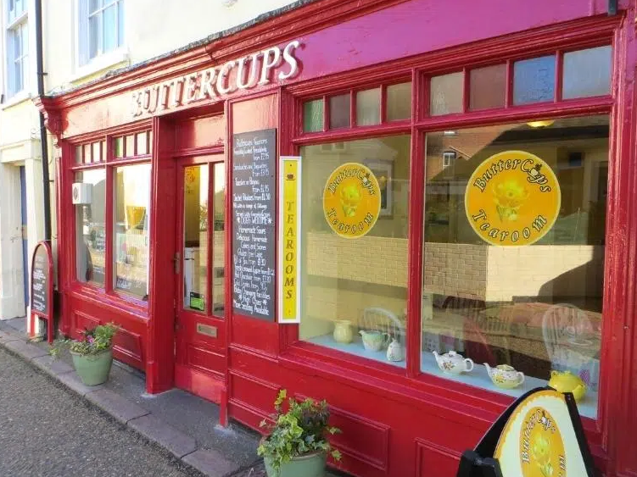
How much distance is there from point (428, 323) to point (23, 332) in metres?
6.68

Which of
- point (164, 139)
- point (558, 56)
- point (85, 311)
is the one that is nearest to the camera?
point (558, 56)

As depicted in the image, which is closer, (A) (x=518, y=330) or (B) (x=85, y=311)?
(A) (x=518, y=330)

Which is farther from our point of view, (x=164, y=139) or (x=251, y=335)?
(x=164, y=139)

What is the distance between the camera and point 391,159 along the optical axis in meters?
3.75

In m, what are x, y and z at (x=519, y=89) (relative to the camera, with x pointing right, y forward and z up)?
(1.12, 2.90, 0.83)

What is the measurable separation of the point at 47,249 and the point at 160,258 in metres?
2.75

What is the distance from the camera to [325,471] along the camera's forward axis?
3.64m

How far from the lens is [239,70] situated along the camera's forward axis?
4247mm

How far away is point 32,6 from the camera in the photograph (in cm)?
738

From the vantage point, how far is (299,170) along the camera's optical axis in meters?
3.96

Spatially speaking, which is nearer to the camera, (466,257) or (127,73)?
(466,257)

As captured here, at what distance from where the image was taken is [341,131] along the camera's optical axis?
12.1 ft

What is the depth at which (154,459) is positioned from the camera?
12.9 feet

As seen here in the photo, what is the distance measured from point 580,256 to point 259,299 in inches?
90.5

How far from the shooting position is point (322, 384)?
3720mm

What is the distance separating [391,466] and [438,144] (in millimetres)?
2103

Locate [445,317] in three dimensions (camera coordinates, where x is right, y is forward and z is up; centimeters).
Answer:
(93, 380, -58)

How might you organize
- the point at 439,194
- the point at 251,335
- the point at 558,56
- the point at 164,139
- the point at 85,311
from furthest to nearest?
the point at 85,311 > the point at 164,139 > the point at 251,335 > the point at 439,194 > the point at 558,56

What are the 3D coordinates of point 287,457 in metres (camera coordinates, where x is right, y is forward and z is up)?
(-0.18, 3.09, -1.32)

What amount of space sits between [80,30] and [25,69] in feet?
7.37

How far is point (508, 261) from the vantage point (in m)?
3.58

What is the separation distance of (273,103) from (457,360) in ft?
7.59
